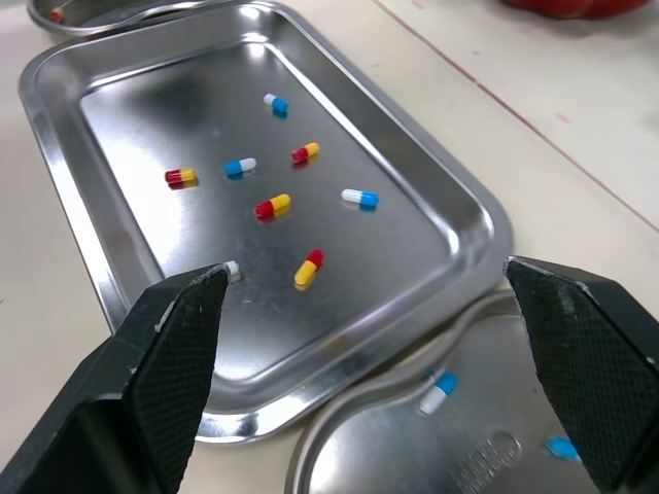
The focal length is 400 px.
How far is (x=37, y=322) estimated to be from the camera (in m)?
0.195

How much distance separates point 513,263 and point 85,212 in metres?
0.207

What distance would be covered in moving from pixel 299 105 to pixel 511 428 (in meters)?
0.248

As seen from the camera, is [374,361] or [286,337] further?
[286,337]

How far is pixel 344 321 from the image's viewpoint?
209 millimetres

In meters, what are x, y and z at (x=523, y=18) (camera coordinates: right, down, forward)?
(0.187, -0.223, 0.385)

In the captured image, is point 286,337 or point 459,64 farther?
point 459,64

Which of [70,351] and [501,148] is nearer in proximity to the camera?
[70,351]

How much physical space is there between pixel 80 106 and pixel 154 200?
4.20 inches

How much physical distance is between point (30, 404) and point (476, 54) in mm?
392

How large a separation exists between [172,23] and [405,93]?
0.623 ft

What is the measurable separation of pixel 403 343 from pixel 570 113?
9.86 inches

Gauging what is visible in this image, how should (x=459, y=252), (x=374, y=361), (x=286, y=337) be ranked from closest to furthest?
(x=374, y=361), (x=286, y=337), (x=459, y=252)

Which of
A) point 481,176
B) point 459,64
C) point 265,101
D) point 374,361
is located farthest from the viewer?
point 459,64

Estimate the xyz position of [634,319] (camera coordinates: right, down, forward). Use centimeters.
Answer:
(5.0, 1.2, 6.5)

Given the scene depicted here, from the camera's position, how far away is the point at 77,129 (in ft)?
0.869

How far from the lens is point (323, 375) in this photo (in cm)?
17.2

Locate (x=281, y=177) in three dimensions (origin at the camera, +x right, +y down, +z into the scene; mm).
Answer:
(-32, -45, 261)

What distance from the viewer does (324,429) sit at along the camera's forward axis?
6.55 inches

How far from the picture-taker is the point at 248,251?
22.9 centimetres

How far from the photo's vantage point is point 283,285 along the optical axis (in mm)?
219

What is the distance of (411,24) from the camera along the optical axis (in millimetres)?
366

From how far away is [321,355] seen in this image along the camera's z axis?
0.196m
